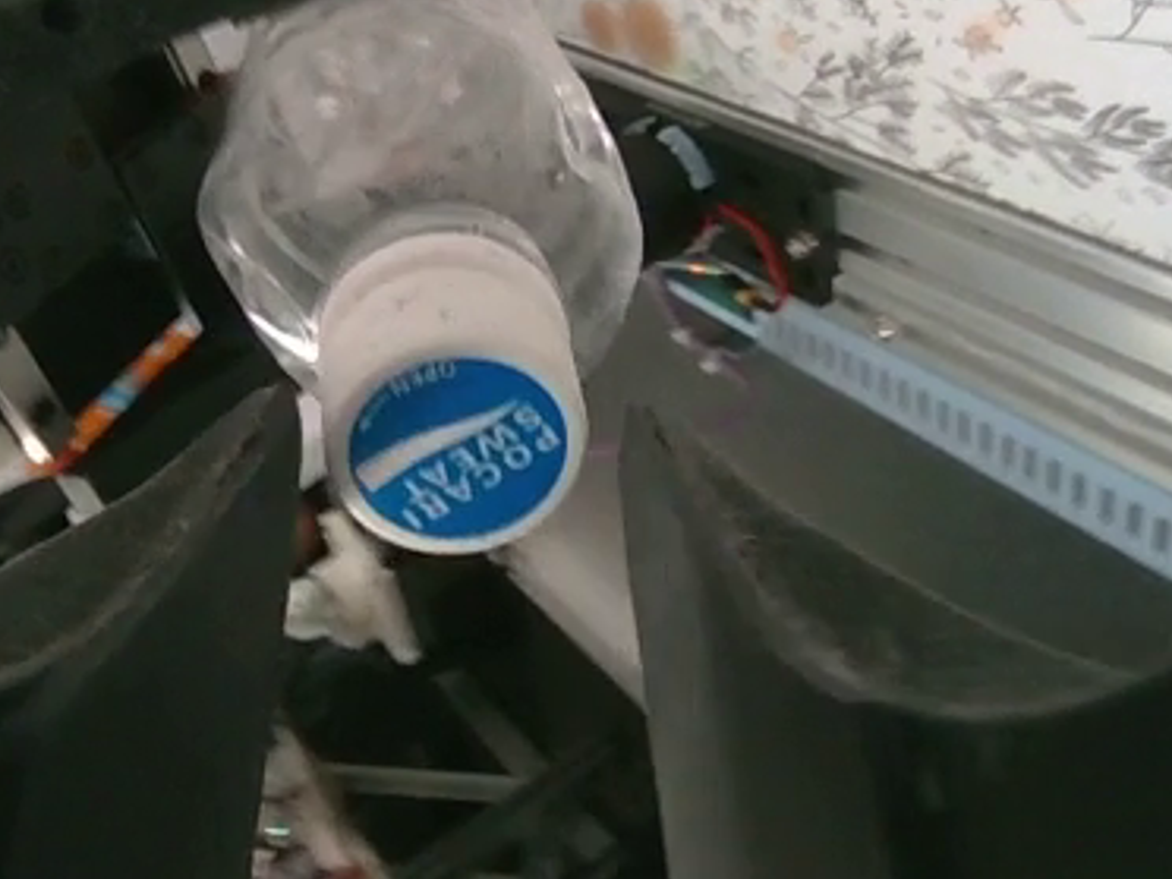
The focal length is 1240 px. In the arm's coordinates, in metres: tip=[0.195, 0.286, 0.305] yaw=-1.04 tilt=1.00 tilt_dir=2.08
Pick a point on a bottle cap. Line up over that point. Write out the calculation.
Bottle cap: at (452, 420)
Spot straight below the gripper: right of the picture
Gap right in the picture ≈ 0.007 m, after correcting for the viewing angle (in raw pixels, the point is left of the landing spot)
Gap up in the picture ≈ 0.012 m
Picture right, in the arm's axes = (cos(yaw), sin(yaw)) = (cos(-1.04), sin(-1.04)) = (0.506, -0.862)
Picture up, in the arm's axes = (-sin(yaw), cos(yaw)) = (0.862, 0.506)
Move = gap right · picture right + gap up · picture up = 0.007 · (0.506, -0.862) + 0.012 · (0.862, 0.506) = (0.014, 0.000) m
New position = tip + move = (0.195, 0.286) + (0.014, 0.000) = (0.209, 0.286) m
Length of the move = √(0.014² + 0.000²) = 0.014 m
Lined up before moving (within 0.02 m)? 0.014 < 0.02, so yes
